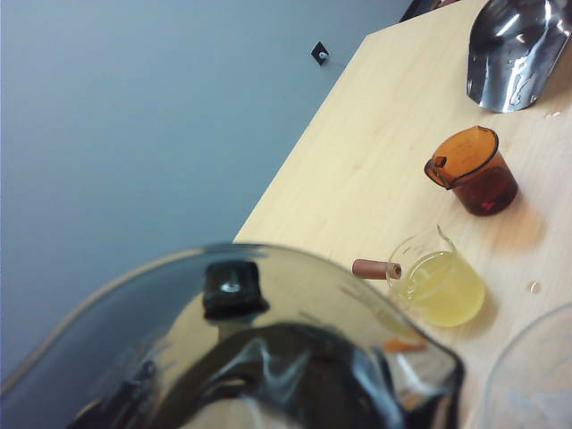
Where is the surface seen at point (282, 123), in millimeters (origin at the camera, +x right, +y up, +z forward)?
(-53, 456, 2013)

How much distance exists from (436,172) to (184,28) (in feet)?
5.26

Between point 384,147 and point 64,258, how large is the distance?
1311 millimetres

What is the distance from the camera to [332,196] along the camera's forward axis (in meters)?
0.56

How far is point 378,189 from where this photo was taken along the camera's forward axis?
50.1 centimetres

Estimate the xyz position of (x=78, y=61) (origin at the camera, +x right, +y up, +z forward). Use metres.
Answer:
(-0.759, 0.544, 1.437)

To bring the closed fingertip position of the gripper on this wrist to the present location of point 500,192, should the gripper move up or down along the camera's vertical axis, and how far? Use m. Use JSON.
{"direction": "up", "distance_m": 0.058}

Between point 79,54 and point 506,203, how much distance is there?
60.49 inches

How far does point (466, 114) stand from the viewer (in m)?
0.48

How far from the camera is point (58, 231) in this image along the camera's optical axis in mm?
1421

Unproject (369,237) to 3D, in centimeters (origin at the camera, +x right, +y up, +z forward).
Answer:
(8.7, -2.5, 46.2)

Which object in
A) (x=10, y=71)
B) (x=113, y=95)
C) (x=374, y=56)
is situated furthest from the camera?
(x=113, y=95)

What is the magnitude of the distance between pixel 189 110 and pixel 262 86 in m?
0.41

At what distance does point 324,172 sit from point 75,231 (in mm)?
1186

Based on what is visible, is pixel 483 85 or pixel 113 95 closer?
pixel 483 85

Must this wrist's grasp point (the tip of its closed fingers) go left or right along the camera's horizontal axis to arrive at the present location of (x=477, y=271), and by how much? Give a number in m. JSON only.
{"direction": "right", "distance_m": 0.167}

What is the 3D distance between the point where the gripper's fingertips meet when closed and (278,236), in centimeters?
49.4

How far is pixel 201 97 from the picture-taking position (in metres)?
1.73

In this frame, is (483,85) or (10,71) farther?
(10,71)

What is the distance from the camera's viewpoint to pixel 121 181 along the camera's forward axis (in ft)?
5.05

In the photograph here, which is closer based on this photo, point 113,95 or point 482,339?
point 482,339

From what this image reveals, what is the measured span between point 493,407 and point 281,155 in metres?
1.79

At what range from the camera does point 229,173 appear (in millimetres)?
1824

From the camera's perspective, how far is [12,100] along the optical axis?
132.3 centimetres

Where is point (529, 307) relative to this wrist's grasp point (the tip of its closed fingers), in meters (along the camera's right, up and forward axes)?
(0.184, -0.031, 0.208)

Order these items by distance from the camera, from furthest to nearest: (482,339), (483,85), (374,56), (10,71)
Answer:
(10,71) > (374,56) > (483,85) > (482,339)

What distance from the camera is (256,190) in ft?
6.27
